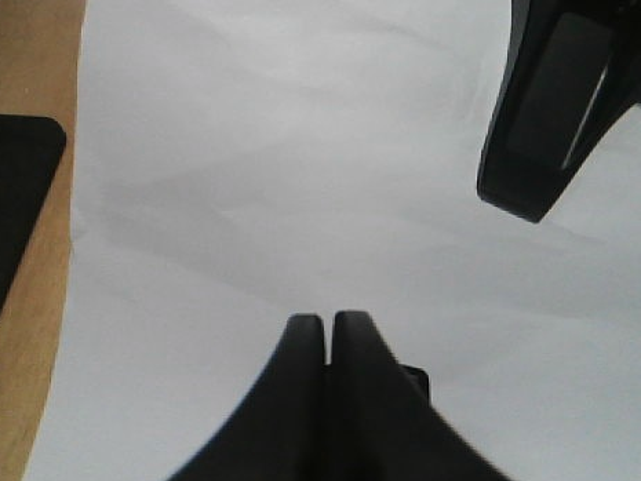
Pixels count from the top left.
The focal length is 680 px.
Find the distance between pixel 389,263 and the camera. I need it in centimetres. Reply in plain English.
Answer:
From where the picture was taken, pixel 389,263 is about 29 cm away.
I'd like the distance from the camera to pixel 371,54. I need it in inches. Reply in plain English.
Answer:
The distance between the lens and pixel 371,54 is 14 in.
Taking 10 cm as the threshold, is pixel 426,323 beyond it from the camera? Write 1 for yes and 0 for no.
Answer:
1
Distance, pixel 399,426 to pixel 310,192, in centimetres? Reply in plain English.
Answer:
Going straight from pixel 399,426 to pixel 310,192 covers 24 cm.
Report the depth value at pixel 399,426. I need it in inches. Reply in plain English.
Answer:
Pixel 399,426 has a depth from the camera of 3 in.
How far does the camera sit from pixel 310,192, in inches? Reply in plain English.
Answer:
The distance between the lens and pixel 310,192 is 12 in.
